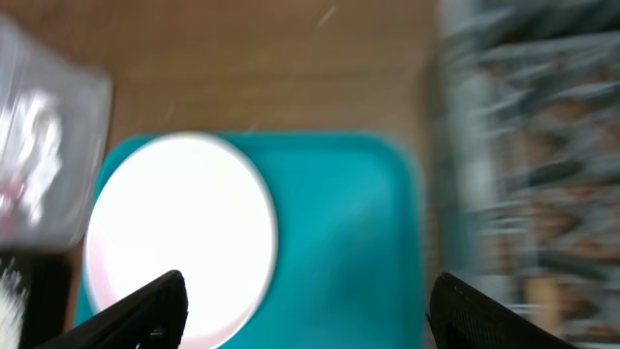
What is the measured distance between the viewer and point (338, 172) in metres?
0.270

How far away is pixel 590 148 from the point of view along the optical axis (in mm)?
226

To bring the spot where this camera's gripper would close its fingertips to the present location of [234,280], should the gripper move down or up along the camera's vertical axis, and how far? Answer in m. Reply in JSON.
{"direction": "down", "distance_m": 0.052}

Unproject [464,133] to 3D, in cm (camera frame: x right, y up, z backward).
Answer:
(12.5, 3.2, -25.0)

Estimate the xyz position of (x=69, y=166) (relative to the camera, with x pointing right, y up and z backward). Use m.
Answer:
(-0.241, 0.007, -0.315)

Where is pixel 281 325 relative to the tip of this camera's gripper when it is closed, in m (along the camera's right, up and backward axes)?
(-0.021, -0.090, -0.163)

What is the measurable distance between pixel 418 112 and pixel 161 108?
0.841ft

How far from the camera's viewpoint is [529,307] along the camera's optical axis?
21.6 cm

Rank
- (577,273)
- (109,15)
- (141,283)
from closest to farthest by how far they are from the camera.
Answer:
(577,273)
(141,283)
(109,15)

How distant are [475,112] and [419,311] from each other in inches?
6.33

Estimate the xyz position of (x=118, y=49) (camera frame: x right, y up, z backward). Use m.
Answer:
(-0.217, 0.142, -0.358)

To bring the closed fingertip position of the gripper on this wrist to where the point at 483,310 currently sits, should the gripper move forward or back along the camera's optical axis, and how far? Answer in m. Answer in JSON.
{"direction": "back", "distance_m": 0.026}

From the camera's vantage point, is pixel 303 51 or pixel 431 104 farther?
pixel 303 51

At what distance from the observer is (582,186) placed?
224 mm

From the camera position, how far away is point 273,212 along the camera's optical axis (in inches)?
10.72

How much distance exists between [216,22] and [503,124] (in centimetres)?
29.2

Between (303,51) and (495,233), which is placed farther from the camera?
(303,51)

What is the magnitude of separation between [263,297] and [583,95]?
0.292 metres

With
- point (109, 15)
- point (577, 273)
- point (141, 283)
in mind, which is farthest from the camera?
point (109, 15)

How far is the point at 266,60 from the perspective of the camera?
1.020 feet

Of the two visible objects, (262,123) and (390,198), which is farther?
(262,123)

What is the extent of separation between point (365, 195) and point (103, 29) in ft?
1.192

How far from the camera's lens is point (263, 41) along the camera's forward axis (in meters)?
0.316

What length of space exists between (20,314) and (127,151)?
169mm

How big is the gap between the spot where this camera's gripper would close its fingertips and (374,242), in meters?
0.168

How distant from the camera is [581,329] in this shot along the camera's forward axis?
0.206m

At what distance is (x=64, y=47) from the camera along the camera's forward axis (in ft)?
1.242
